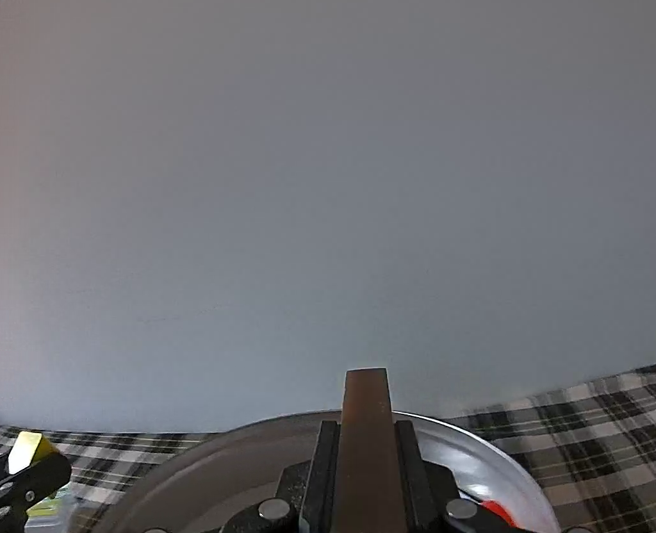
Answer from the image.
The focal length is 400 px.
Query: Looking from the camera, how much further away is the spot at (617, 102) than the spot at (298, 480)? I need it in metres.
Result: 0.198 m.
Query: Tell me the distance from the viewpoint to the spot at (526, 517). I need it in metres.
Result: 0.153 m.
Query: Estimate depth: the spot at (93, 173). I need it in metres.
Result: 0.378 m.
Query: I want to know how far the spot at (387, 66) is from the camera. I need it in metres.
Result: 0.319 m.
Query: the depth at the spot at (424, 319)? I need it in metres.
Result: 0.357 m.
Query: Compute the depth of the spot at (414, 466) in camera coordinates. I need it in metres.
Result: 0.091 m.
